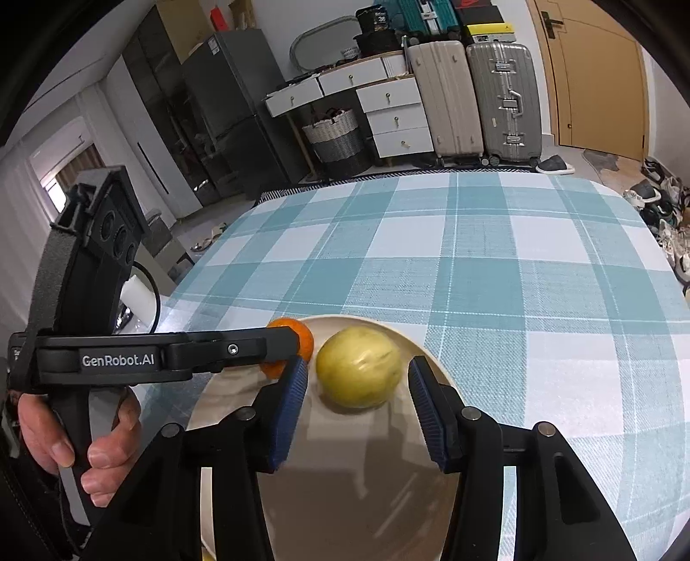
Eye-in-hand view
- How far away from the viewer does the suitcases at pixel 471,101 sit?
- Around 98.9 cm.
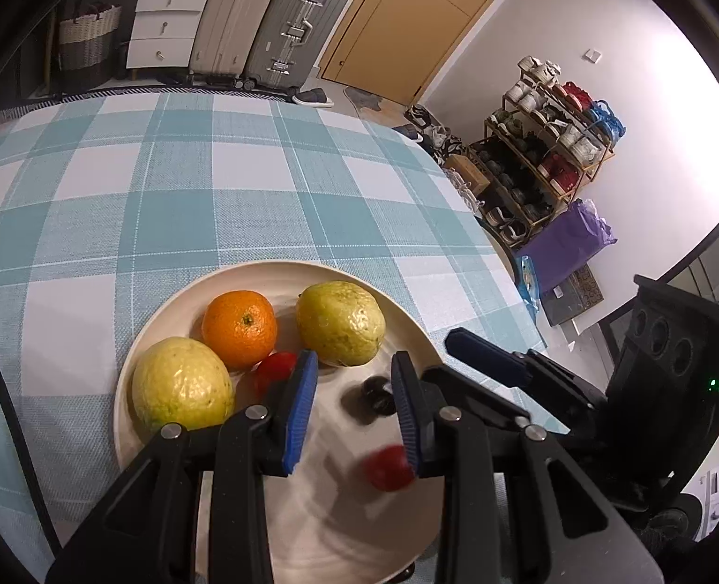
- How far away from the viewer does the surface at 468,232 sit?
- Around 36.0 cm.
